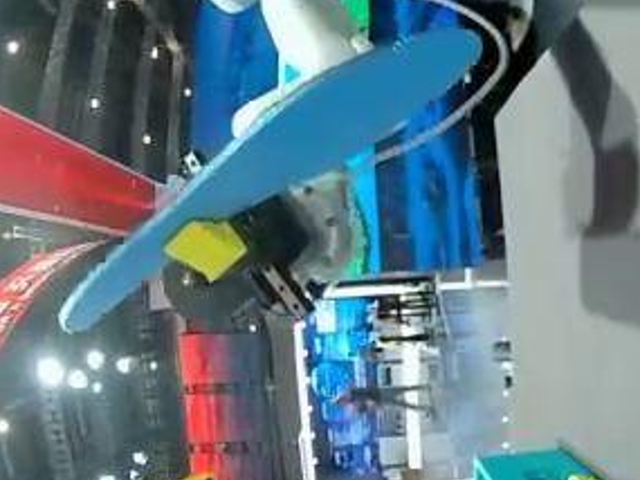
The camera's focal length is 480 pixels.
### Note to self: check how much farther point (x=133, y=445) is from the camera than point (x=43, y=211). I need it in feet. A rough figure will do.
6 ft

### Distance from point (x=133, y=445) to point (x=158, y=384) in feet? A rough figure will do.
4 ft

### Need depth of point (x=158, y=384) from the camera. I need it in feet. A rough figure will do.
23 ft

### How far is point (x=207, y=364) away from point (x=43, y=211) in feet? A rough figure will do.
12 ft

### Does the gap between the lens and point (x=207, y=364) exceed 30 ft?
No

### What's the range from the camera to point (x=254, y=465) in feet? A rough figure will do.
22 ft

